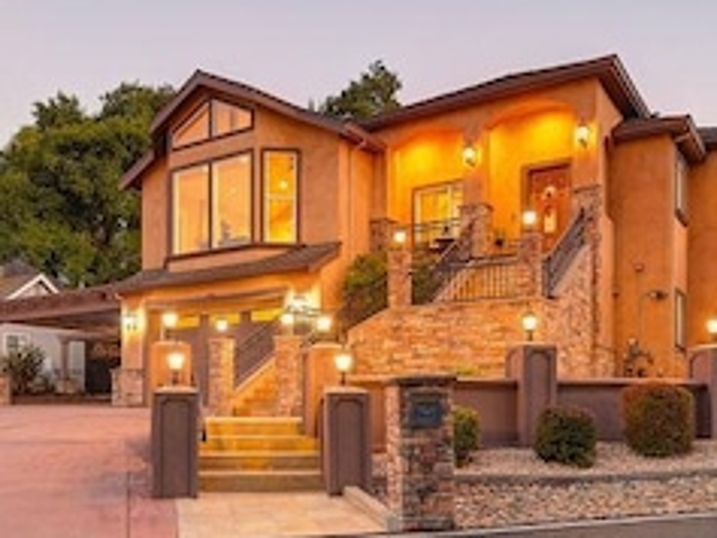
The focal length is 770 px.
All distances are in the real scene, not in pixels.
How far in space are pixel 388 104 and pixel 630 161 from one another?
19969 millimetres

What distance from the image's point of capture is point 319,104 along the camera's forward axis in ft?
148

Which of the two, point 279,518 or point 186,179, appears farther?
point 186,179

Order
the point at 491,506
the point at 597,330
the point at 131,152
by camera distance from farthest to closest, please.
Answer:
the point at 131,152 > the point at 597,330 > the point at 491,506

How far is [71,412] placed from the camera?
2096 centimetres

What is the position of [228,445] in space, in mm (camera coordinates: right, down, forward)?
(-2222, 2975, 12500)

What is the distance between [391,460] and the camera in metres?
9.70

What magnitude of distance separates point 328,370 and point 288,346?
1.96 m

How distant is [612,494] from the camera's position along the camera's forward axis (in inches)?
442

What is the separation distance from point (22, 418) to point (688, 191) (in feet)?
64.0

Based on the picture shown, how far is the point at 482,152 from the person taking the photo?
21541 mm

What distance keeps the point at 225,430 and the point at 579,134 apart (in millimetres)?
12313

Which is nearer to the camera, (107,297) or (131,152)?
(107,297)

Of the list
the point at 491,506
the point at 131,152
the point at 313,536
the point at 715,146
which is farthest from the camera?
the point at 131,152

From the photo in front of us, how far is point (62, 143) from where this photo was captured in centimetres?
3737

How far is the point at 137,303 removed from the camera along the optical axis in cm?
2389

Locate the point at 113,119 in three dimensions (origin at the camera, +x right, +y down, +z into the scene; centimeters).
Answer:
(-1230, -722, 3845)

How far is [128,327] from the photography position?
23.9m

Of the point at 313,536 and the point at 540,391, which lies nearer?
the point at 313,536

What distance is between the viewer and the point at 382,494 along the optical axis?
1132 centimetres

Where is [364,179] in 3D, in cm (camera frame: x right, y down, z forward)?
(-3, -237, 2295)

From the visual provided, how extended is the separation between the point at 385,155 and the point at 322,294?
4.94 meters

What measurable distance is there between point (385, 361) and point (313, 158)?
23.8 feet
